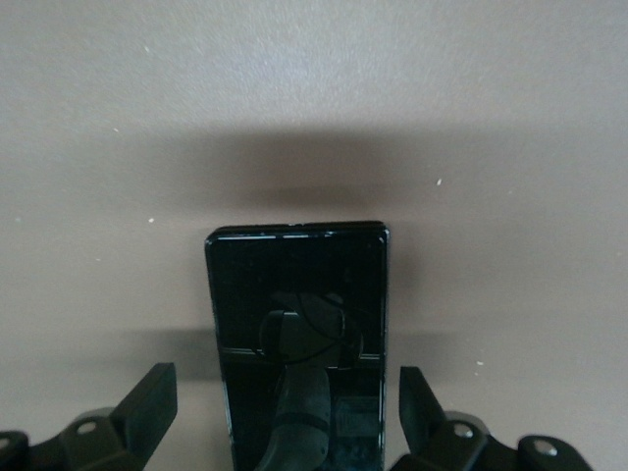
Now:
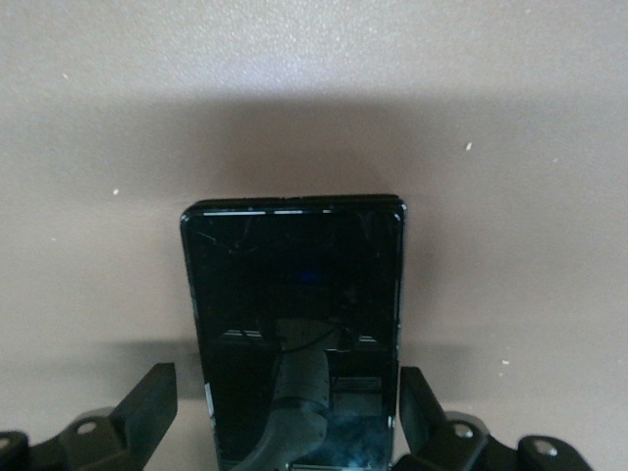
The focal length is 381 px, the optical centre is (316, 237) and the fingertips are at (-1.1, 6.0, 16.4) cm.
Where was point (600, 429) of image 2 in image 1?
[580, 414]
